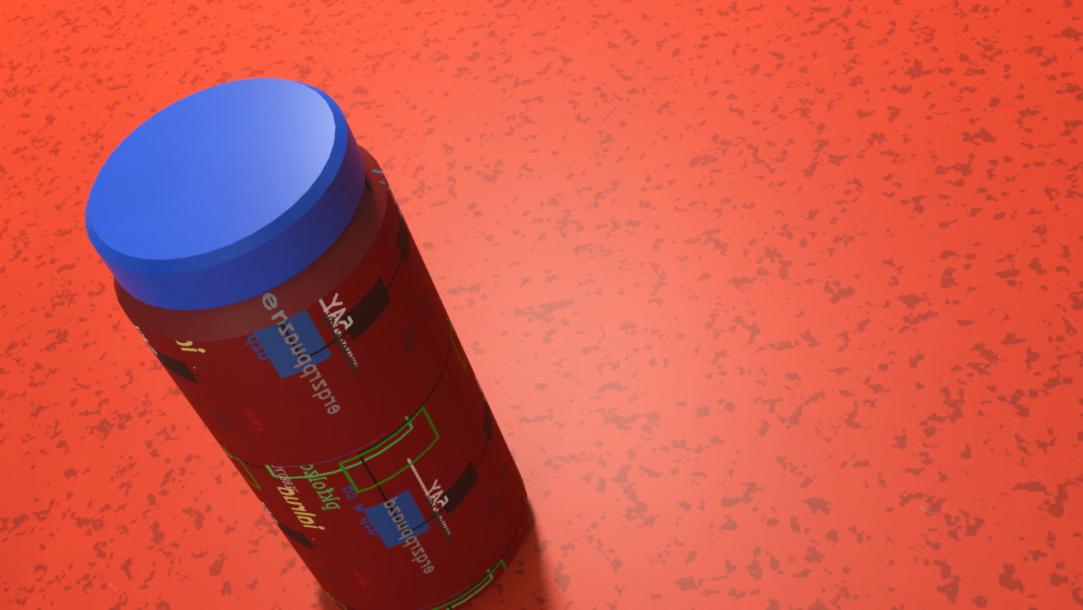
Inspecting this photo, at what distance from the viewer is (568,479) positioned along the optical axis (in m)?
0.390

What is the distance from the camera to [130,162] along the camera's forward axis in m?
0.291

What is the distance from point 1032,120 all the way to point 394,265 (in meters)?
0.245

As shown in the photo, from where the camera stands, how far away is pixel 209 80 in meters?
0.574

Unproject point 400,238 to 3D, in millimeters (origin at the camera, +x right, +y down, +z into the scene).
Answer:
(-31, -15, 298)

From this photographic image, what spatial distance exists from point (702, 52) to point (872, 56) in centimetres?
6.3

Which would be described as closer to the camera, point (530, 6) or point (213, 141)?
point (213, 141)

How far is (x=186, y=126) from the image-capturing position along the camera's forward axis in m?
0.295

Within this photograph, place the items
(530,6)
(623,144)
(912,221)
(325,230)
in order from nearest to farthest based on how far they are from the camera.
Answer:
(325,230), (912,221), (623,144), (530,6)

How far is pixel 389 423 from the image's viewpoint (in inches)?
12.15

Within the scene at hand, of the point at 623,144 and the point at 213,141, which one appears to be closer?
the point at 213,141

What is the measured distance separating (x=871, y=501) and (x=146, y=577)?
0.699 feet

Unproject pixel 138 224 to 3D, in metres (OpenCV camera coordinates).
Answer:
(-0.082, -0.016, 0.276)

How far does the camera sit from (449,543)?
13.56 inches

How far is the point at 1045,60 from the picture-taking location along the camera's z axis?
45.5 centimetres

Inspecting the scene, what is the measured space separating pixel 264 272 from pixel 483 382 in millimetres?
160

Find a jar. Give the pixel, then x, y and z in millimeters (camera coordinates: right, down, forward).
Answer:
(312, 341), at (-48, 8, 283)

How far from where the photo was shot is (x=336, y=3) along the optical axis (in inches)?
23.19
